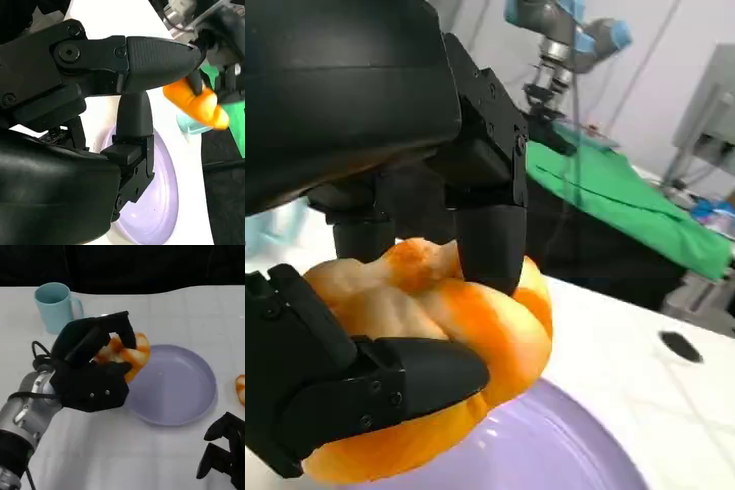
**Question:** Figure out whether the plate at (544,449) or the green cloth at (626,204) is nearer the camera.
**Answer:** The plate.

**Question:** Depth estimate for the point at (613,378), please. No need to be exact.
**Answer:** 427 mm.

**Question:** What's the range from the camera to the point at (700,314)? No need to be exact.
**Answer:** 827 mm.

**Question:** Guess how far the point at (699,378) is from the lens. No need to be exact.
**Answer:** 505 mm.

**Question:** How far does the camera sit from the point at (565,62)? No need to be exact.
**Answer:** 1101 mm.

